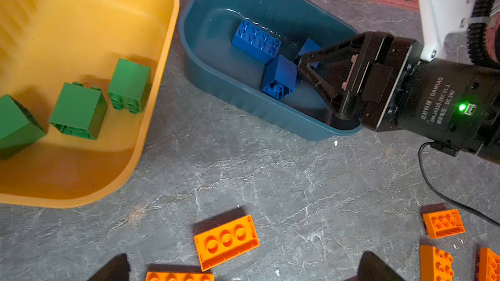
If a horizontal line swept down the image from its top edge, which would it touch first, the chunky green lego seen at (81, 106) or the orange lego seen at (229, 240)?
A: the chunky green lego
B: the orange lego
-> A
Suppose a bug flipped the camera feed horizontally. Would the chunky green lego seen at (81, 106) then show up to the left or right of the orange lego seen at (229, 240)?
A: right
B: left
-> A
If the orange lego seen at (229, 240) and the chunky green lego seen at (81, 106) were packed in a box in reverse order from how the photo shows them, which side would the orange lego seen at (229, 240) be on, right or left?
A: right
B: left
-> B
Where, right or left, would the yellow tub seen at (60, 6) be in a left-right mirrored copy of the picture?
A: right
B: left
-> A
